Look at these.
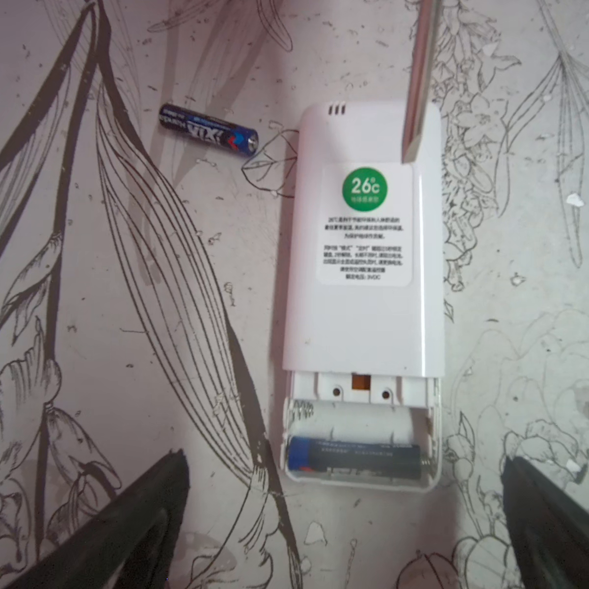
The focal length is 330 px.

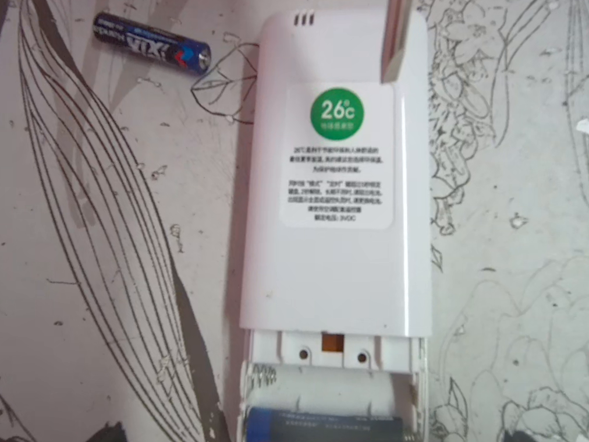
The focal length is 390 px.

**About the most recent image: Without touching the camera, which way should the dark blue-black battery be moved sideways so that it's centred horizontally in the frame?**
right

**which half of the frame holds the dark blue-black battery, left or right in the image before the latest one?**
left

